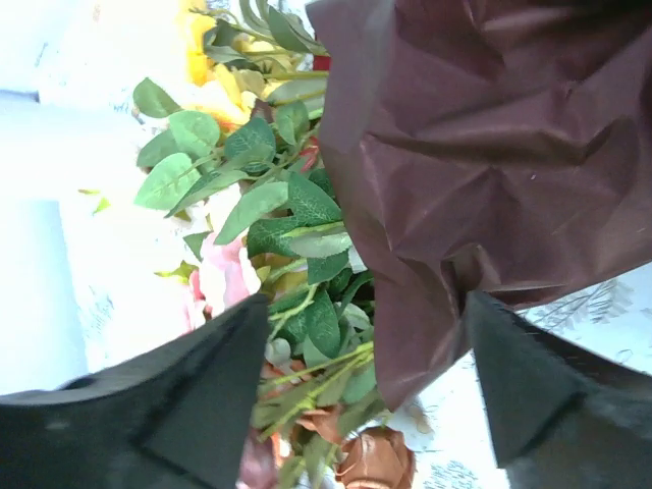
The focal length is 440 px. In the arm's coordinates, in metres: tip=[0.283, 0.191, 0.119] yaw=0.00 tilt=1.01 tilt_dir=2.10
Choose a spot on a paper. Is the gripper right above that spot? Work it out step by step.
Paper: pixel (545, 153)
Spot straight below the gripper: (444, 286)
Offset right in the image ≈ 0.042 m
Offset up in the image ≈ 0.052 m
Image right, in the arm's axes = (cos(yaw), sin(yaw)) = (cos(0.00), sin(0.00)) = (1.000, 0.000)
Image up, in the arm's axes = (-sin(yaw), cos(yaw)) = (0.000, 1.000)
Move = offset right · image right + offset up · image up = 0.042 · (1.000, 0.000) + 0.052 · (0.000, 1.000) = (0.042, 0.052) m
Target = tip + move = (0.283, 0.191) + (0.042, 0.052) = (0.325, 0.243) m
Distance to move = √(0.042² + 0.052²) = 0.067 m
Lined up (within 0.02 m)? 0.067 ≥ 0.02, so no
